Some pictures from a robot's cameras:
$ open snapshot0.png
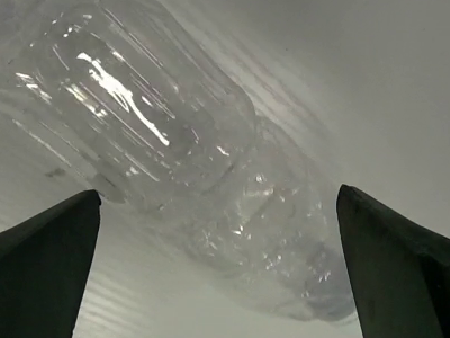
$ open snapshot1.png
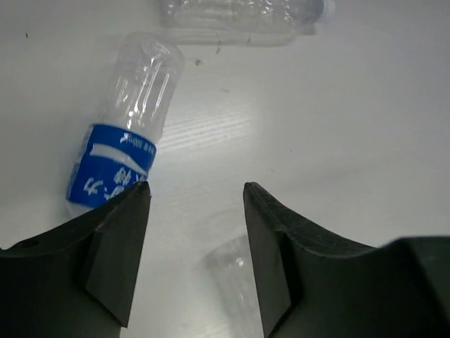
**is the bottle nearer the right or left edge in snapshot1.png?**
Left.

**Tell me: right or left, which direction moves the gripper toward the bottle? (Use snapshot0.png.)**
Left.

